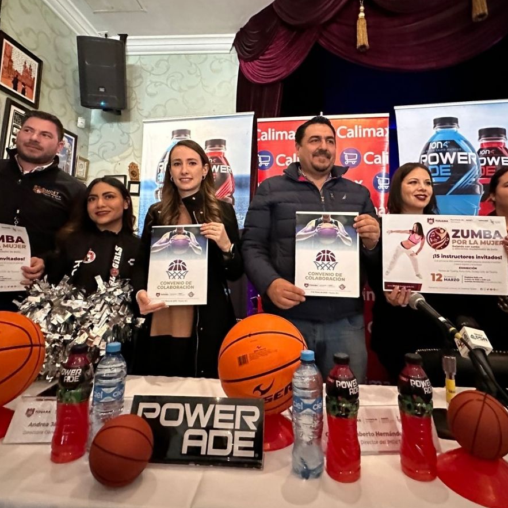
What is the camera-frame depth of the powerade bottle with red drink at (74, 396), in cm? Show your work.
Edge pixels: (80, 344), (67, 462)
True span parallel to the image plane ~ 32.2 cm
Apparent span = sqrt((80 - 67)**2 + (462 - 344)**2) = 119 px
Focal length ~ 340 px
Distance from the camera = focal length * true span / apparent span = 340 * 32.2 / 119 = 92.0 cm
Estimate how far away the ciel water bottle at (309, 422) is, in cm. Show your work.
Edge pixels: (307, 349), (307, 479)
True span parallel to the image plane ~ 32.6 cm
Apparent span = 479 - 349 = 130 px
Distance from the camera = focal length * true span / apparent span = 340 * 32.6 / 130 = 85.3 cm
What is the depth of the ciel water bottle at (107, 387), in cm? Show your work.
Edge pixels: (107, 343), (96, 433)
True span parallel to the image plane ~ 26.3 cm
Apparent span = sqrt((107 - 96)**2 + (433 - 343)**2) = 91 px
Distance from the camera = focal length * true span / apparent span = 340 * 26.3 / 91 = 98.3 cm
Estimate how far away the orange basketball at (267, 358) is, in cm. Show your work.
Edge pixels: (291, 322), (266, 413)
True span parallel to the image plane ~ 26.5 cm
Apparent span = sqrt((291 - 266)**2 + (413 - 322)**2) = 94 px
Distance from the camera = focal length * true span / apparent span = 340 * 26.5 / 94 = 95.9 cm
